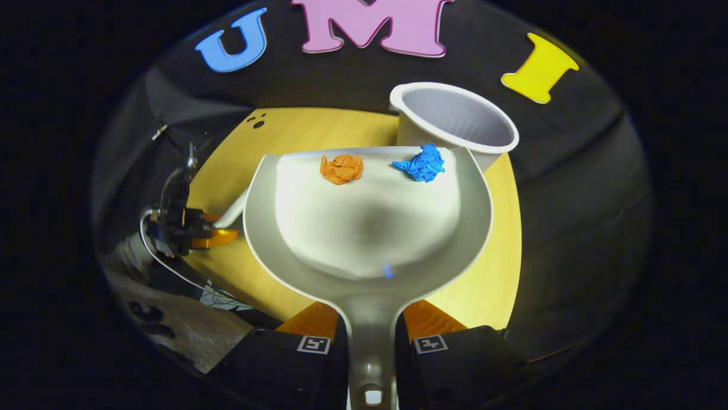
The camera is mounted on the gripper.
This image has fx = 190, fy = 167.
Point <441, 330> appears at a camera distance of 7 centimeters.
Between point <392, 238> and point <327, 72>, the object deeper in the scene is point <327, 72>.
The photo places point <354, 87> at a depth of 49 centimeters.
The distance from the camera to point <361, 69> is 40 centimeters.
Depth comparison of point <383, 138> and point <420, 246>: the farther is point <383, 138>.
